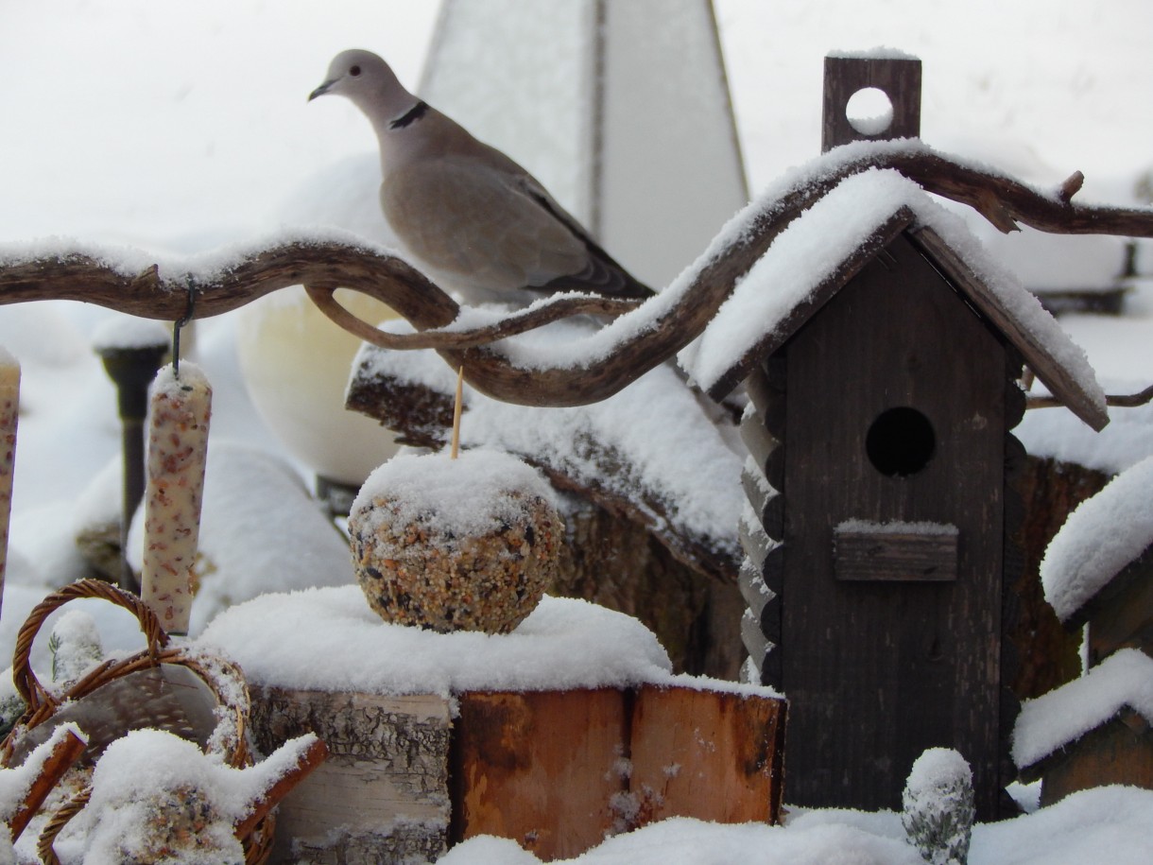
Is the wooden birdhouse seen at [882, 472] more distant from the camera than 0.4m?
Yep
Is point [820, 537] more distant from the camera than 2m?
Nope
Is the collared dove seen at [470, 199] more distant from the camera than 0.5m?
Yep
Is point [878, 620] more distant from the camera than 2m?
Nope
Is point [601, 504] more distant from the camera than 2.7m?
Nope
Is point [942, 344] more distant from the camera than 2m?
Nope
